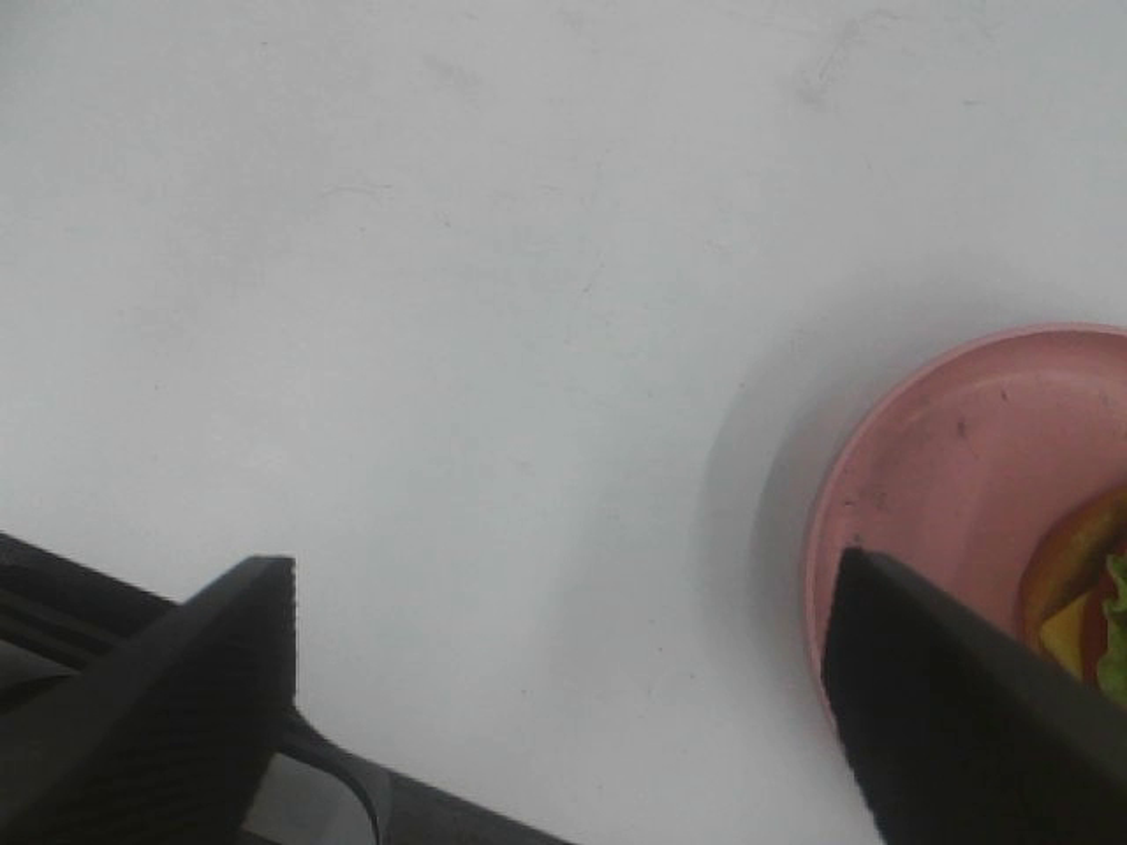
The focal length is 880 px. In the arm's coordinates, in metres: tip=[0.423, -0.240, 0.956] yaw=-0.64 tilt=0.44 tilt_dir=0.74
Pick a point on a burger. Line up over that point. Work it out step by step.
Burger: pixel (1083, 608)
Spot straight below the gripper: (500, 513)
Offset right in the picture ≈ 0.186 m
Offset up in the picture ≈ -0.026 m
Picture right, in the arm's axes = (cos(yaw), sin(yaw)) = (cos(-0.64), sin(-0.64)) = (0.802, -0.597)
Picture up, in the arm's axes = (-sin(yaw), cos(yaw)) = (0.597, 0.802)
Move = offset right × picture right + offset up × picture up = 0.186 × (0.802, -0.597) + (-0.026) × (0.597, 0.802) = (0.134, -0.132) m
Goal = tip + move = (0.423, -0.240) + (0.134, -0.132) = (0.557, -0.372) m
Length of the move = √(0.134² + (-0.132)²) = 0.188 m
Lined up to begin with (within 0.02 m)? 0.188 ≥ 0.02, so no
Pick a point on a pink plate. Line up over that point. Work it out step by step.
Pink plate: pixel (951, 477)
Spot straight below the gripper: (500, 513)
Offset right in the picture ≈ 0.169 m
Offset up in the picture ≈ 0.014 m
Picture right, in the arm's axes = (cos(yaw), sin(yaw)) = (cos(-0.64), sin(-0.64)) = (0.802, -0.597)
Picture up, in the arm's axes = (-sin(yaw), cos(yaw)) = (0.597, 0.802)
Move = offset right × picture right + offset up × picture up = 0.169 × (0.802, -0.597) + 0.014 × (0.597, 0.802) = (0.144, -0.090) m
Goal = tip + move = (0.423, -0.240) + (0.144, -0.090) = (0.567, -0.330) m
Length of the move = √(0.144² + (-0.090)²) = 0.170 m
Lined up to begin with (within 0.02 m)? 0.170 ≥ 0.02, so no
